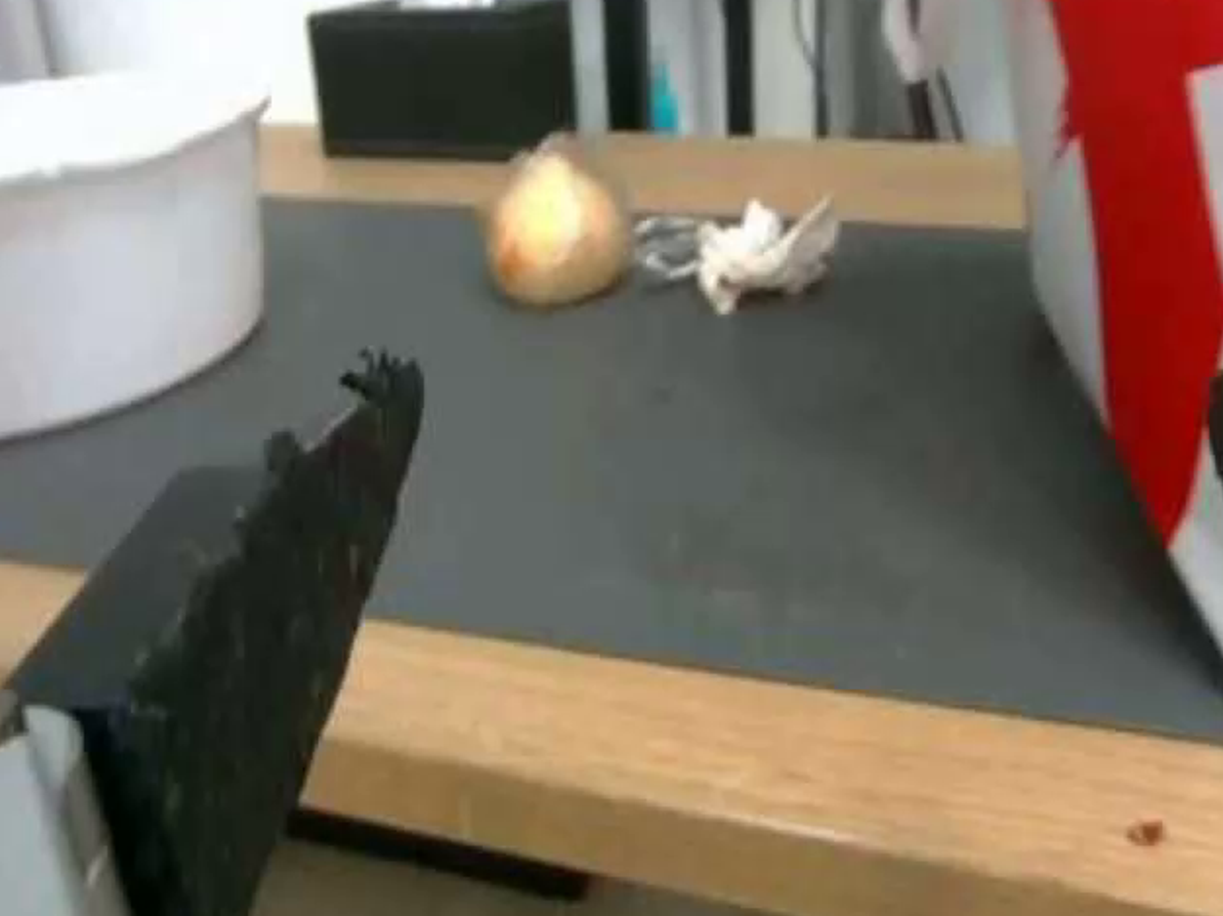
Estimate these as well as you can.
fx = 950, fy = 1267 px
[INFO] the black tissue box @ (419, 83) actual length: 22.8 cm
